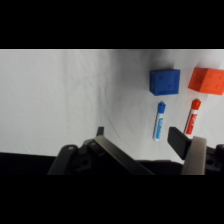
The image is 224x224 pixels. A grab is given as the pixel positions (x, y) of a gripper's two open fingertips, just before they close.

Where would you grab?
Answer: [[161, 63], [163, 98]]

